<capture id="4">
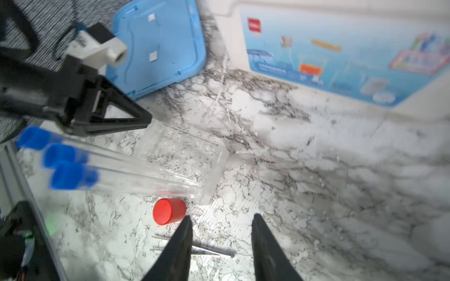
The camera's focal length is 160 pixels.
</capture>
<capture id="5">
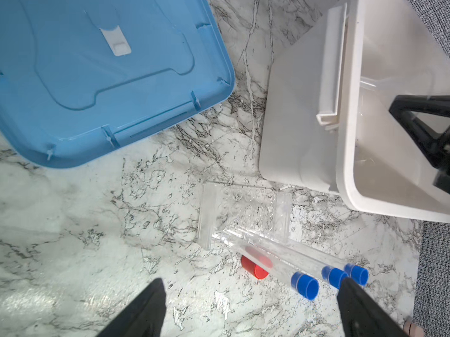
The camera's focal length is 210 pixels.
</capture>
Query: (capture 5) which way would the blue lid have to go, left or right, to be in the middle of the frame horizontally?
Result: left
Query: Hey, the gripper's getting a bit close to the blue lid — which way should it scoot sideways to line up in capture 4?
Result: left
